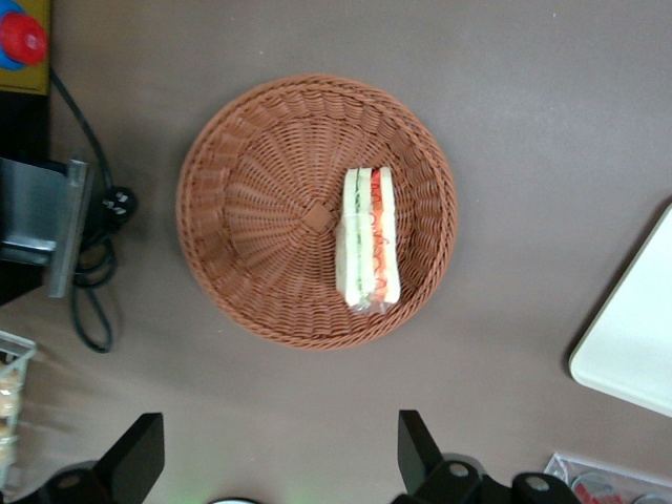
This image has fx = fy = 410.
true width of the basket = 290 mm
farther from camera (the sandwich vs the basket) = the basket
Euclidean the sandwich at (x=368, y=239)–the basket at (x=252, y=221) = 151 mm
